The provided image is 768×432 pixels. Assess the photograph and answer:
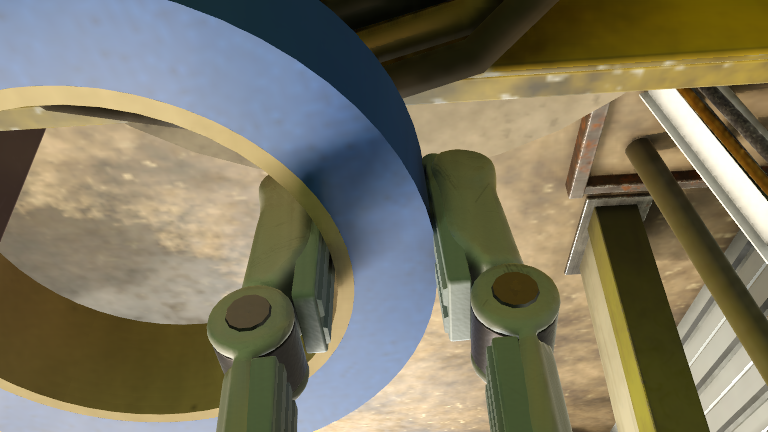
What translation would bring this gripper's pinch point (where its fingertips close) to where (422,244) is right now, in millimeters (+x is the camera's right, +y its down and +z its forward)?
(7, 3, -9)

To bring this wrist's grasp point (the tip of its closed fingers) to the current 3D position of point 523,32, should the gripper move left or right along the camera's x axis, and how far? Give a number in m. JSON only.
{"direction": "right", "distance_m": 0.031}

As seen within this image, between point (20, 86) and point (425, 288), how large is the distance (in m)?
0.07

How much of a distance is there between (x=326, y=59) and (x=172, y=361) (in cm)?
8.9

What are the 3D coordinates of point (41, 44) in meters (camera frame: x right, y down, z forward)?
(-0.045, -0.022, 0.085)

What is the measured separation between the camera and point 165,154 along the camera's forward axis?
1226 mm

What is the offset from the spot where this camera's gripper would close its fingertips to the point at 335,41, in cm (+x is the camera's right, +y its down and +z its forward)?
(-0.7, -2.9, -1.8)

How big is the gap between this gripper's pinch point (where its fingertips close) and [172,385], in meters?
0.06

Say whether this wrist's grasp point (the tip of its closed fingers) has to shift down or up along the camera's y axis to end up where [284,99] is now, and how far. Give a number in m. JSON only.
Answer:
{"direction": "up", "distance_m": 0.018}

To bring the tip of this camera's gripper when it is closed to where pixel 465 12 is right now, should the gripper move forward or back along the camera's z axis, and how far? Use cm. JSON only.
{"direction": "forward", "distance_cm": 2.8}

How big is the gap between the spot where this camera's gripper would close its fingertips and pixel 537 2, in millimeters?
61

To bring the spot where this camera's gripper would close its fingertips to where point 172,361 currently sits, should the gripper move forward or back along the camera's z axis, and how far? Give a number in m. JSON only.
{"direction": "forward", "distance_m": 0.030}

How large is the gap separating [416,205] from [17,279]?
3.75 inches

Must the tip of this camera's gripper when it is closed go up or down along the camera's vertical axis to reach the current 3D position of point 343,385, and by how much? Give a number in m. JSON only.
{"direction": "down", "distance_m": 0.033}

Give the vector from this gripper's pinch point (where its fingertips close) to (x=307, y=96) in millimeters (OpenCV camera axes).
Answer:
(-10, -19, -28)

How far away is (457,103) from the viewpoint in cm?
28.2

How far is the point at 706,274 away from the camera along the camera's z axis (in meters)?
1.05

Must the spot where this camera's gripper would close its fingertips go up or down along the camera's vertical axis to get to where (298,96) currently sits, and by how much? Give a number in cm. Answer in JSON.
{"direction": "up", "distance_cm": 1.9}

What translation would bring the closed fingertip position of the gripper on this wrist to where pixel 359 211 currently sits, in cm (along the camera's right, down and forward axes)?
(-0.3, -0.3, -1.4)

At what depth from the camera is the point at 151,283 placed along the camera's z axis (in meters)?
1.60
